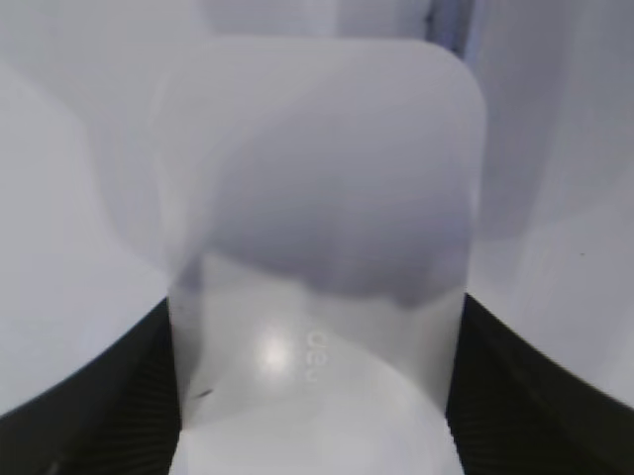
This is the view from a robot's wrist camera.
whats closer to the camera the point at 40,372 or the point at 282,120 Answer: The point at 282,120.
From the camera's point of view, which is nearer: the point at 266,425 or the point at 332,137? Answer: The point at 332,137.
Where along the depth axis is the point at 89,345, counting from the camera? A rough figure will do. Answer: Approximately 19 cm.
